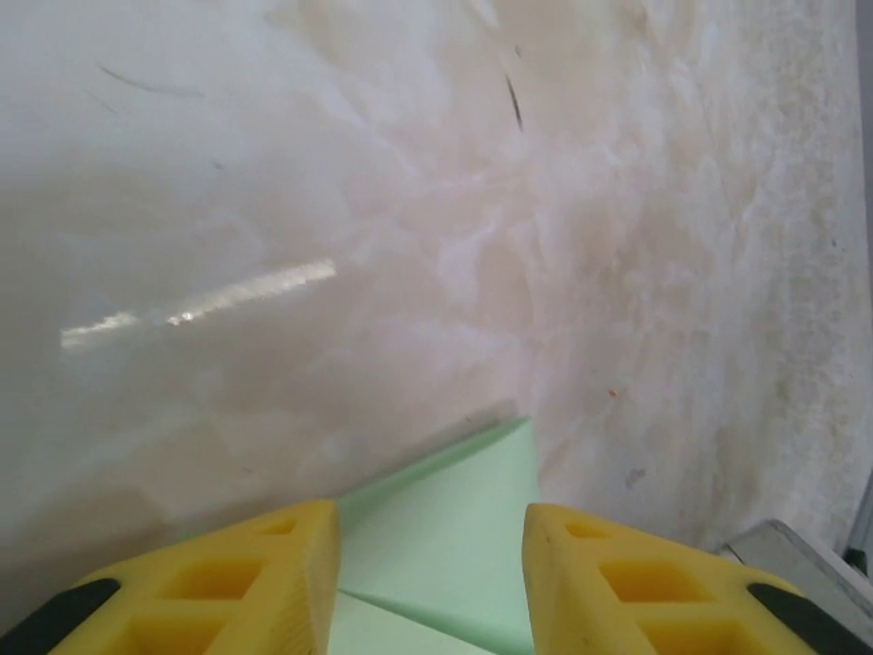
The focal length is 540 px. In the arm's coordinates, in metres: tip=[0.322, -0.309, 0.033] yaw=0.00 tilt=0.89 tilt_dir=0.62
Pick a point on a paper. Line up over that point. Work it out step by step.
Paper: at (457, 505)
Where the gripper would land: (372, 506)
Gap right in the image ≈ 0.024 m
Gap up in the image ≈ -0.005 m
Image right, in the arm's axes = (cos(yaw), sin(yaw)) = (cos(0.00), sin(0.00)) = (1.000, 0.000)
Image up, in the arm's axes = (-sin(yaw), cos(yaw)) = (0.000, 1.000)
Move = gap right × image right + gap up × image up = 0.024 × (1.000, 0.000) + (-0.005) × (0.000, 1.000) = (0.024, -0.005) m
New position = tip + move = (0.322, -0.309) + (0.024, -0.005) = (0.346, -0.314) m
Length of the move = √(0.024² + (-0.005)²) = 0.025 m
Lined up before moving (within 0.02 m)? 0.025 ≥ 0.02, so no
